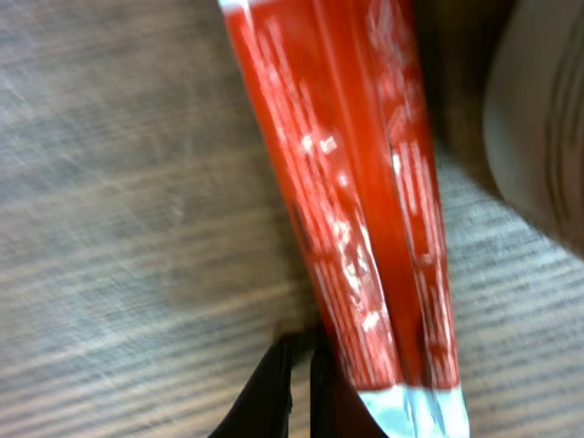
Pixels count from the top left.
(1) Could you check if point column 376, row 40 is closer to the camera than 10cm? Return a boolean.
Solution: true
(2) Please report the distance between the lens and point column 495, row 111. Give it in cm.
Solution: 6.8cm
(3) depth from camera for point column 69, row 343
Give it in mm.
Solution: 89mm
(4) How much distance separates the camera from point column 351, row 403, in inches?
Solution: 2.5in
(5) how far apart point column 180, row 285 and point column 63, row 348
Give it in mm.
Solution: 31mm
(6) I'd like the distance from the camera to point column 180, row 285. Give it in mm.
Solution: 86mm
